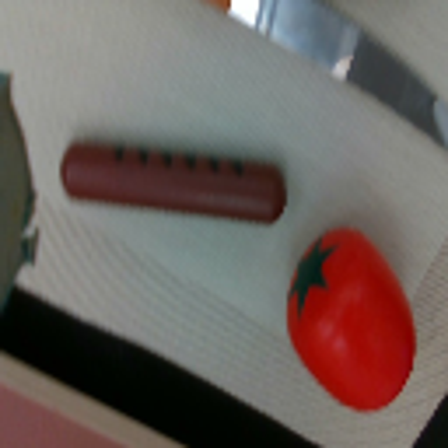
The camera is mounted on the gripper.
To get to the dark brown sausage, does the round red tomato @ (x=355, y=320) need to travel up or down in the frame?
up
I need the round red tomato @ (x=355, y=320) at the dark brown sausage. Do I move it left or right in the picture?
left
